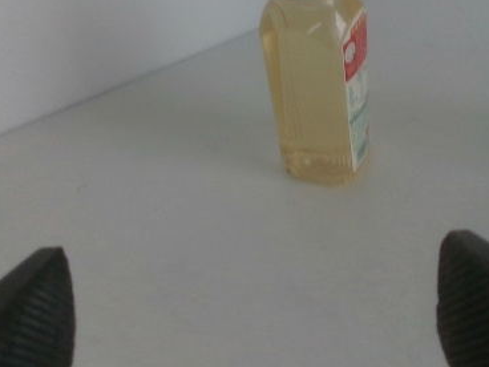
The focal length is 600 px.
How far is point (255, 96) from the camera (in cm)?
54.3
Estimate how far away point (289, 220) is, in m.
0.42
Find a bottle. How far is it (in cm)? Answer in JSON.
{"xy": [314, 13], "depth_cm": 35.6}
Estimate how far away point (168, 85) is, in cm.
58.0
